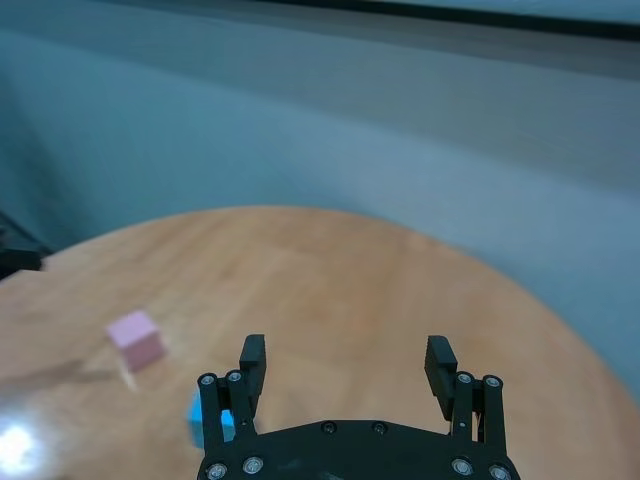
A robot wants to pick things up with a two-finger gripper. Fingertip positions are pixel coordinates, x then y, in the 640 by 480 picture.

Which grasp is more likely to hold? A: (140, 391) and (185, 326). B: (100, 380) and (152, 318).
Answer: B

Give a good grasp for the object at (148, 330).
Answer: [[105, 365], [167, 332]]

